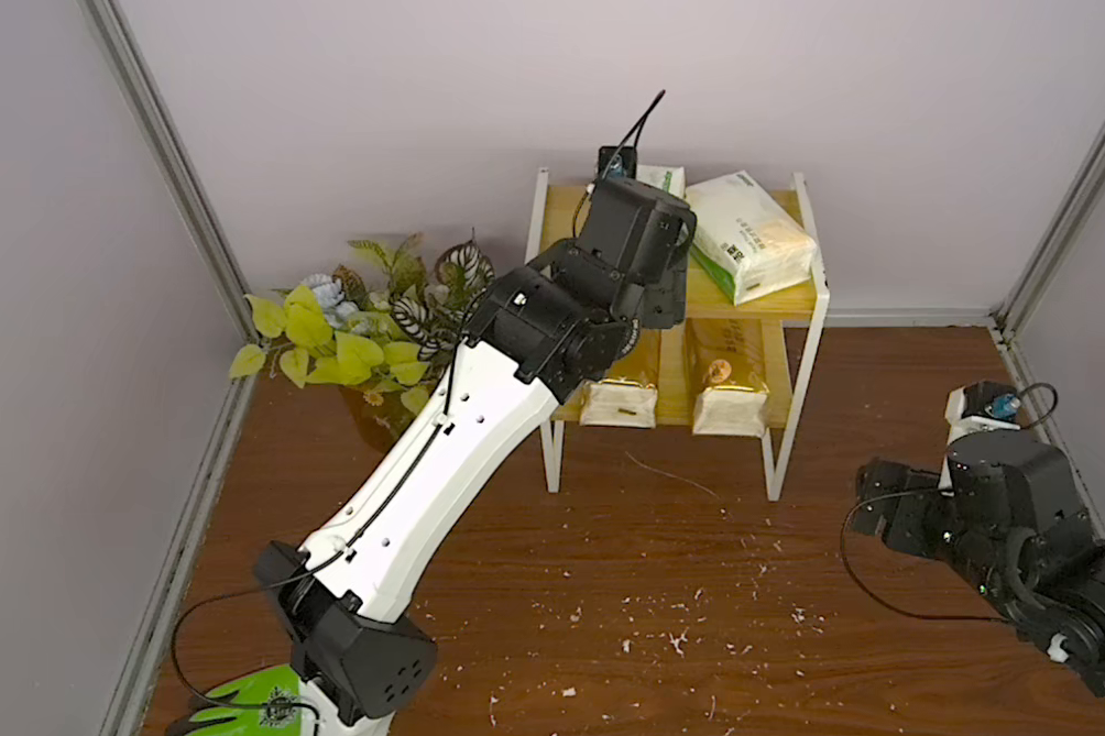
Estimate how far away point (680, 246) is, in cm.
67.9
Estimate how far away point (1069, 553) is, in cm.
50.1
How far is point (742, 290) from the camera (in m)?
0.76
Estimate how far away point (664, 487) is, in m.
1.05
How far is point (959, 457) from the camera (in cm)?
51.9
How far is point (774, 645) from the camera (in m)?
0.91
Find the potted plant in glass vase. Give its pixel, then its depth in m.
(367, 323), 0.937 m
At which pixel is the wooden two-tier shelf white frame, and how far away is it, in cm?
(740, 369), 84.6 cm
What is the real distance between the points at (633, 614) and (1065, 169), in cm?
80.7
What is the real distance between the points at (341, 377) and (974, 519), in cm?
65.8
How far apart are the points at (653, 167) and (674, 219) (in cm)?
24.9
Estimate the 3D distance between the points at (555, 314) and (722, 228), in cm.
33.5
